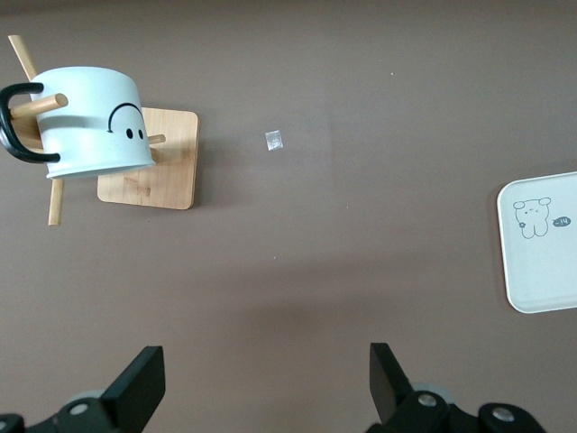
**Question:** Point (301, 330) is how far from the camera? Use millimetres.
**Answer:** 591 mm

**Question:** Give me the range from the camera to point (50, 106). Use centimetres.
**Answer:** 25.0 cm

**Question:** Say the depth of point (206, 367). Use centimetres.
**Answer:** 60.4 cm

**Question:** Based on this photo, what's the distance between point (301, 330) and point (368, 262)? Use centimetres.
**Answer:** 16.2 cm

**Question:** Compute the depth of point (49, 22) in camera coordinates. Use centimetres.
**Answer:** 56.9 cm

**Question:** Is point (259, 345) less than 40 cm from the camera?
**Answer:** No

